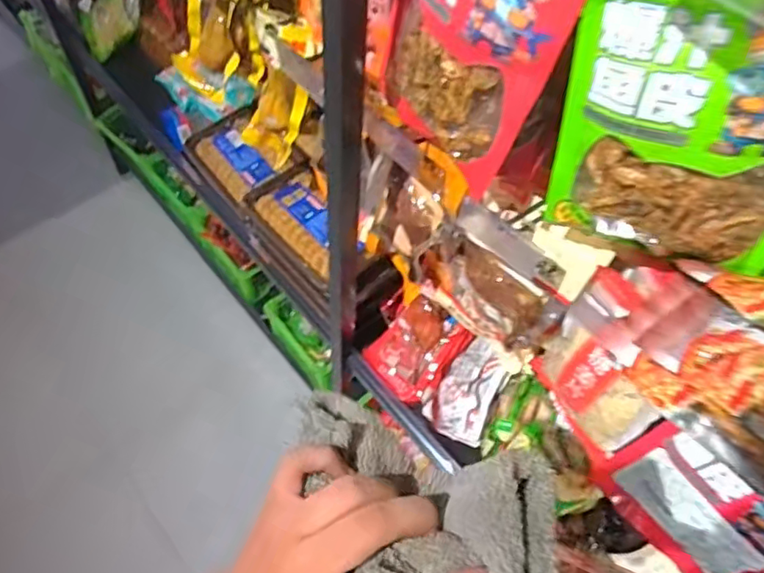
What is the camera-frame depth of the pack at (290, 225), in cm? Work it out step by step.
Opposite edges: (255, 201), (328, 277)
Actual span across the line of sight: about 18.4 cm
Span in the image = sqrt((328 - 255)^2 + (277 - 201)^2) = 105 px
Focal length: about 590 px
Depth = focal length * actual span / span in the image = 590 * 18.4 / 105 = 103.4 cm
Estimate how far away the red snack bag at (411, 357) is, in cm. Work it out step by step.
Opposite edges: (449, 314), (386, 385)
Actual span across the line of sight: about 16.9 cm
Span in the image = sqrt((449 - 386)^2 + (385 - 314)^2) = 95 px
Depth = focal length * actual span / span in the image = 590 * 16.9 / 95 = 105.0 cm
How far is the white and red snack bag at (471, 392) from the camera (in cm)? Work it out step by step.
Opposite edges: (496, 341), (445, 436)
Actual span across the line of sight: about 18.5 cm
Span in the image = sqrt((496 - 445)^2 + (436 - 341)^2) = 108 px
Depth = focal length * actual span / span in the image = 590 * 18.5 / 108 = 101.1 cm
